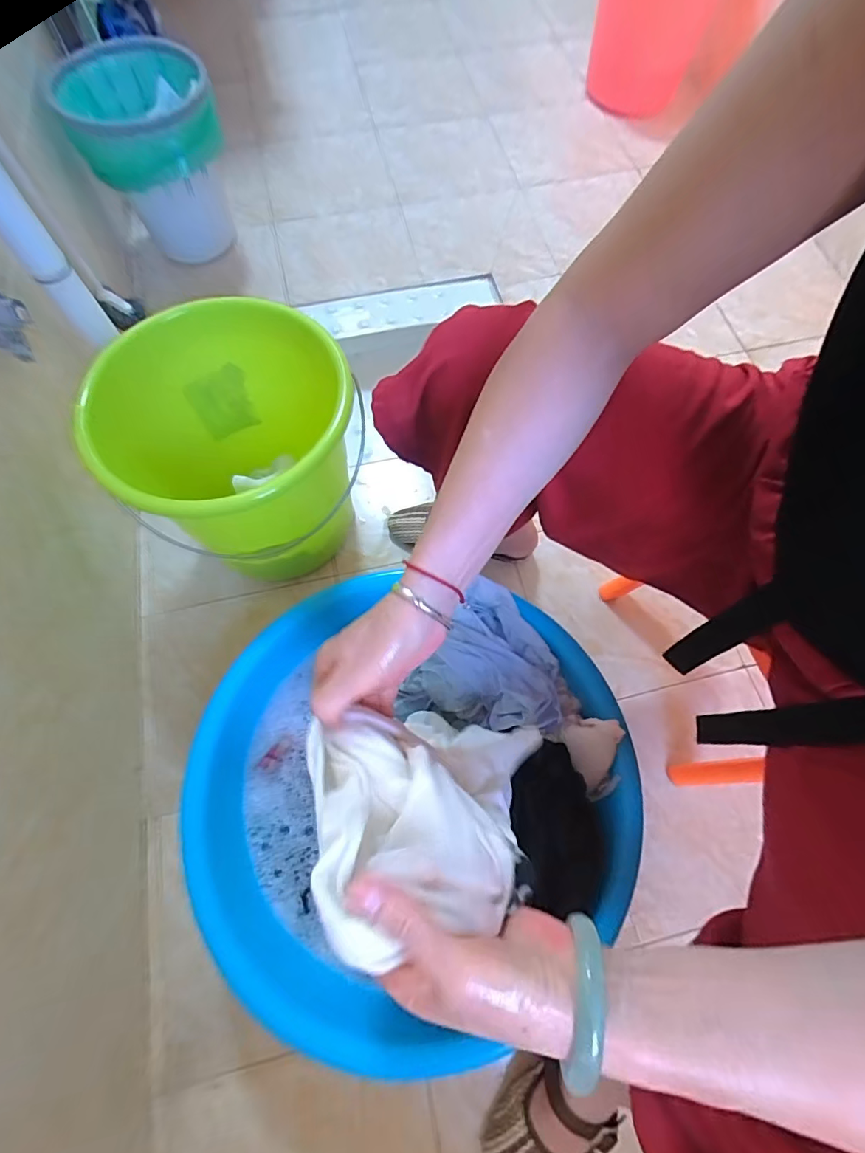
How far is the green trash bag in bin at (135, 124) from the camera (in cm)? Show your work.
Edges: (51, 107), (216, 107)
Physical size: about 29.1 cm
Apparent size = 216 - 51 = 165 px
Focal length: about 480 px
Depth = focal length * physical size / apparent size = 480 * 29.1 / 165 = 84.7 cm
